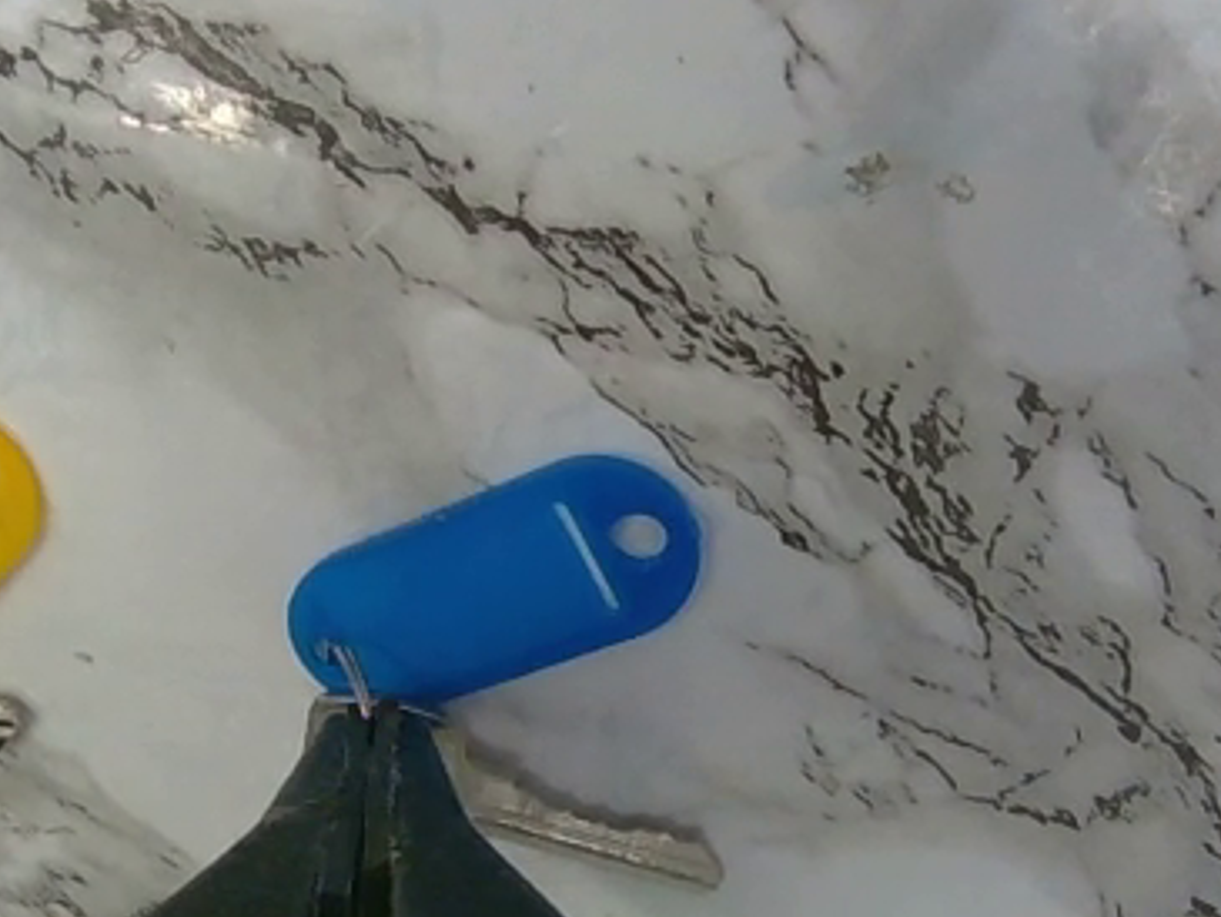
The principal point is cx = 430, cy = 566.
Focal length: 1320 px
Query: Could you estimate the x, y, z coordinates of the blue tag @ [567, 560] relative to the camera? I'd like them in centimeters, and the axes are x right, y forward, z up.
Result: (1.5, 14.0, 0.1)
